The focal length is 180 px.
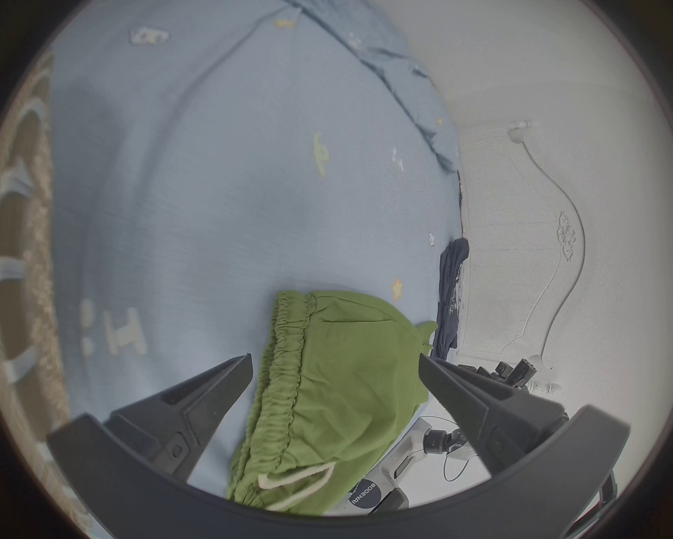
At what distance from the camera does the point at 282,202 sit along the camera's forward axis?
5.72 inches

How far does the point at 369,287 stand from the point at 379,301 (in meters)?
0.030

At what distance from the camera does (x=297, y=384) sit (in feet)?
0.416

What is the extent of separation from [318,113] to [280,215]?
0.140 metres

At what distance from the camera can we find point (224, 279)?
0.373 feet

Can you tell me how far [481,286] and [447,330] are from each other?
16.08 inches

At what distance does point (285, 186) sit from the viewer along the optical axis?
14.6 centimetres

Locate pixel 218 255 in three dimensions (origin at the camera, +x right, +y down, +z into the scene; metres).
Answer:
(-0.080, -0.010, 0.111)

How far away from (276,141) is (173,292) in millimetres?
146

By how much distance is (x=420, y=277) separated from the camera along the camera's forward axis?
1.214 feet

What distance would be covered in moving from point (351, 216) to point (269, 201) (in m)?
0.101

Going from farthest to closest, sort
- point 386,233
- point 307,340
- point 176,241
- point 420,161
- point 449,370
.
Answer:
point 420,161 → point 386,233 → point 307,340 → point 176,241 → point 449,370

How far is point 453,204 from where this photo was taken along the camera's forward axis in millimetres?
695

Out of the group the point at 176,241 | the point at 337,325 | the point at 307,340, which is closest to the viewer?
the point at 176,241

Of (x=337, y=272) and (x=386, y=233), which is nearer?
(x=337, y=272)

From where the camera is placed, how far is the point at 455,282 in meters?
0.614

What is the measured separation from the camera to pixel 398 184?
301mm

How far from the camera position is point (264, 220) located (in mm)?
135

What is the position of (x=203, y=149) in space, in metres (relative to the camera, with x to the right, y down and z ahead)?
(-0.095, -0.086, 0.096)

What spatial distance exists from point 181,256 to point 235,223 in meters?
0.043

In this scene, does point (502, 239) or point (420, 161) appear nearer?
point (420, 161)

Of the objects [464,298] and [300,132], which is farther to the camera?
[464,298]

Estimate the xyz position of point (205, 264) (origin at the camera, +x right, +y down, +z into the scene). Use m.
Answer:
(-0.086, -0.004, 0.104)
